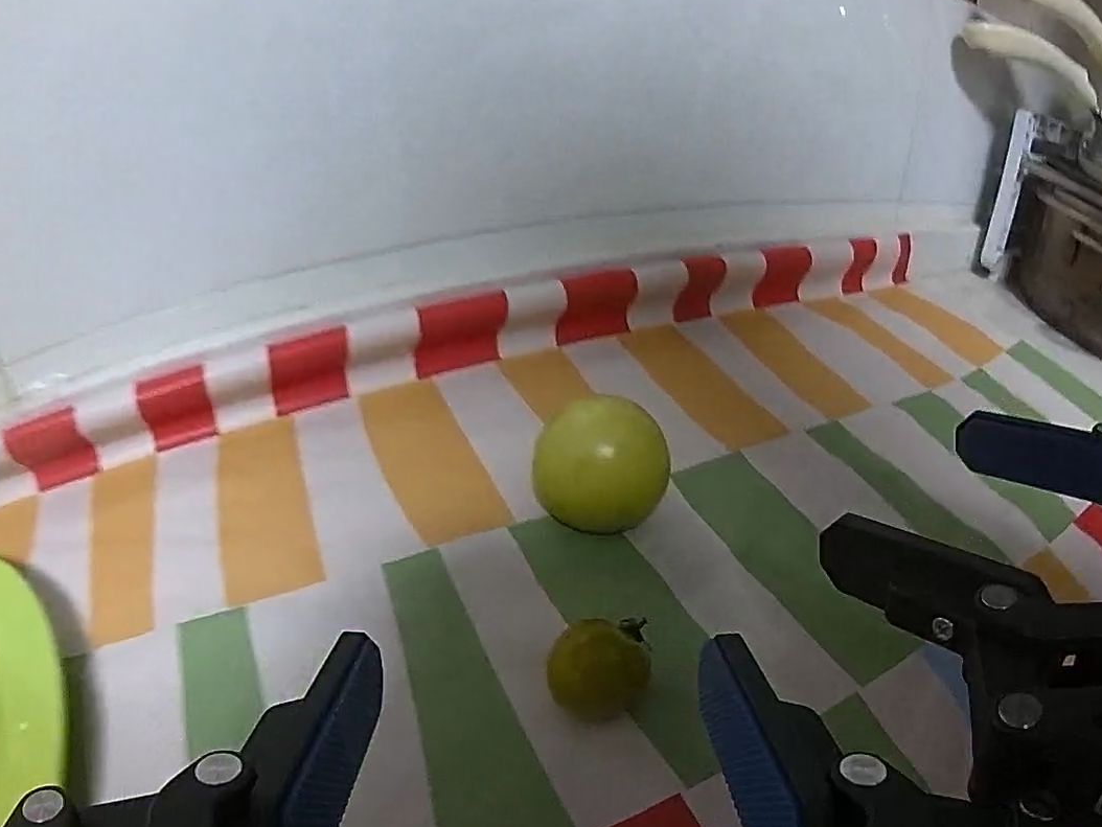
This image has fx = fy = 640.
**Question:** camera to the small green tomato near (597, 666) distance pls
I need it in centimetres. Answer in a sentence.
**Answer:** Relative to the camera, the small green tomato near (597, 666) sits at a depth of 16.8 cm.

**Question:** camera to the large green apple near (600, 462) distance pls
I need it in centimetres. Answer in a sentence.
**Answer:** Relative to the camera, the large green apple near (600, 462) sits at a depth of 21.6 cm.

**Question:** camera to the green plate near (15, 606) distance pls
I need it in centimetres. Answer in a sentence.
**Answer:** Relative to the camera, the green plate near (15, 606) sits at a depth of 17.4 cm.

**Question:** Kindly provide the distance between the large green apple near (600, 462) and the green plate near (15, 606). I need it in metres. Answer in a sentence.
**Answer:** In the real scene, the large green apple near (600, 462) and the green plate near (15, 606) are separated by 0.223 m, point to point.

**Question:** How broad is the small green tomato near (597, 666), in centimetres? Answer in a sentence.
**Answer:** The real-world width of the small green tomato near (597, 666) is close to 2.9 cm.

